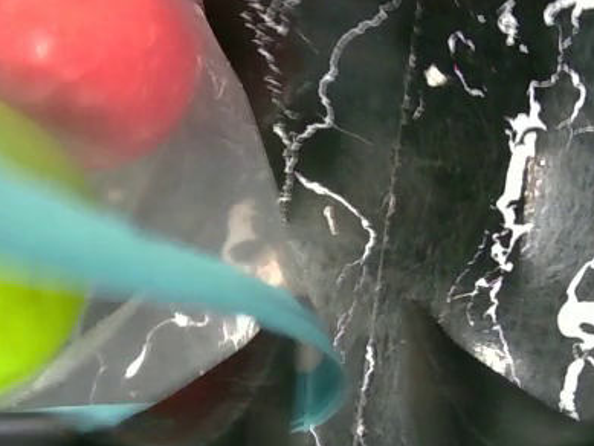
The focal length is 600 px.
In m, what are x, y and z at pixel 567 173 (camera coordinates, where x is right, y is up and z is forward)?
(0.094, 0.017, 0.200)

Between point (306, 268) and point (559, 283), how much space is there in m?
0.095

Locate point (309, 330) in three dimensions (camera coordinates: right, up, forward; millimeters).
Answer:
(5, -43, 237)

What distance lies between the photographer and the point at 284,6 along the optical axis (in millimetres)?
220

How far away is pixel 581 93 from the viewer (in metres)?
0.194

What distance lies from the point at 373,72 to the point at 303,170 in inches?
1.75

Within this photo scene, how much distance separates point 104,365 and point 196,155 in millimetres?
106

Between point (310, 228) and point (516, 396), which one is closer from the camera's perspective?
point (516, 396)

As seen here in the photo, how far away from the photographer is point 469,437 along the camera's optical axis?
6.5 cm

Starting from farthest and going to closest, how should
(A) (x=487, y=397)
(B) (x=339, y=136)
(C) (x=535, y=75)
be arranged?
1. (B) (x=339, y=136)
2. (C) (x=535, y=75)
3. (A) (x=487, y=397)

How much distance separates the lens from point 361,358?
233mm

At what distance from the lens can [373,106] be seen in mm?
216

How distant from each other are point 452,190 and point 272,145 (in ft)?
0.229

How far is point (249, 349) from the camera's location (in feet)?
0.353

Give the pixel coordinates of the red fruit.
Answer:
(55, 23)

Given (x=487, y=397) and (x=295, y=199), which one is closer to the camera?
(x=487, y=397)

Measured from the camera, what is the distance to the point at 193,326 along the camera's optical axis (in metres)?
0.253

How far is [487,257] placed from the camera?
212 millimetres
